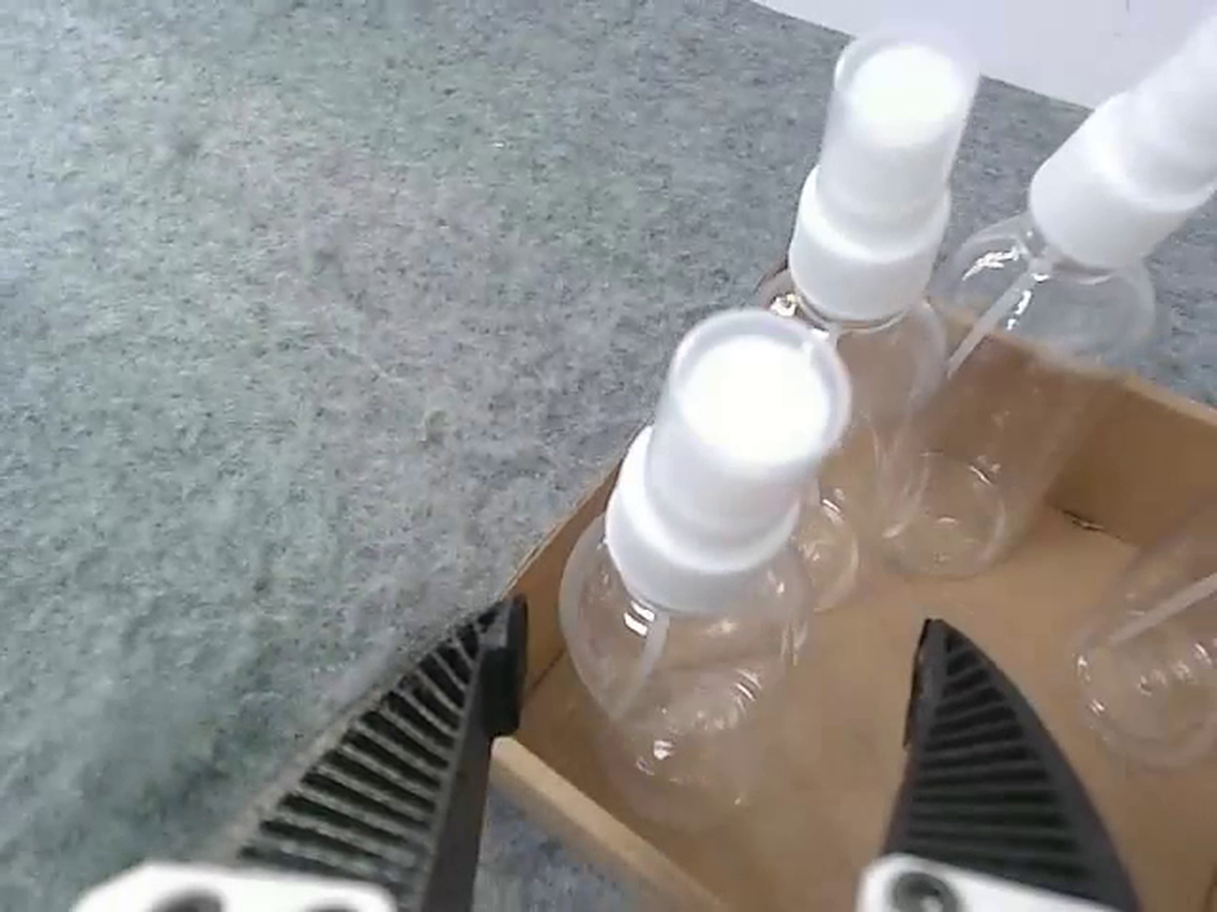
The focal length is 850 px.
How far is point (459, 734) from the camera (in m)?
0.101
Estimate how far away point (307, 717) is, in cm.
22.7
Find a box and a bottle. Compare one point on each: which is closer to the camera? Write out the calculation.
Box: pixel (795, 850), depth ~ 20.4 cm
Bottle: pixel (1041, 299), depth ~ 16.6 cm
Depths: 16.6 < 20.4
Closer: bottle
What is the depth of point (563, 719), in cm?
22.2
